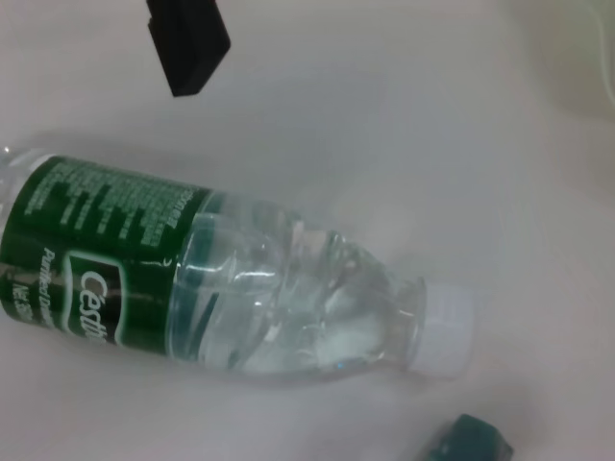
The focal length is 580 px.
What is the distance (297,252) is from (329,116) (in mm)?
92

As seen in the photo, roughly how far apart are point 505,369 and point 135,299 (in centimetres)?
14.0

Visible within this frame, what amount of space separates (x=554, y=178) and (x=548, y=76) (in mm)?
55

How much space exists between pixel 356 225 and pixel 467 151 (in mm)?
63

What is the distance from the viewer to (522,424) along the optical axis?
21.7cm

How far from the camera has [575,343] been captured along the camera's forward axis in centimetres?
23.1

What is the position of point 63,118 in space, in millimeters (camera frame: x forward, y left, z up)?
(255, 109, 49)

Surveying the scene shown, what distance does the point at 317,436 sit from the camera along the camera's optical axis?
0.21 metres

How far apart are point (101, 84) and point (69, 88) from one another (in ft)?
0.04

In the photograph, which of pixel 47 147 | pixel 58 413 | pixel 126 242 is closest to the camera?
pixel 126 242

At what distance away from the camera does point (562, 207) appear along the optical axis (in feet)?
0.83

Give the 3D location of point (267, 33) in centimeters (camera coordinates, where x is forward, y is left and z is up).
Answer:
(28.0, 2.2, 9.5)

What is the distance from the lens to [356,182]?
0.25m

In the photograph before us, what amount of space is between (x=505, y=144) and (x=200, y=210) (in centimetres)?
15.0

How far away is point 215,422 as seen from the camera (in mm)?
211

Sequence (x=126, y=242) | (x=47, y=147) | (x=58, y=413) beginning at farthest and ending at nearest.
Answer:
(x=47, y=147)
(x=58, y=413)
(x=126, y=242)

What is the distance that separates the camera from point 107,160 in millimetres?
248

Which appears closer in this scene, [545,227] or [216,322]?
[216,322]

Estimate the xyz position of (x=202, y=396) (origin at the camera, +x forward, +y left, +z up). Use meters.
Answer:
(0.214, 0.041, -0.060)

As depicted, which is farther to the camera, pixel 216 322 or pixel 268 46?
pixel 268 46

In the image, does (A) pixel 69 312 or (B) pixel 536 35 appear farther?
(B) pixel 536 35

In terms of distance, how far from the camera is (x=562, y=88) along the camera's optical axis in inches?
10.96

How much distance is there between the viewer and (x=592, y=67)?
0.926 ft
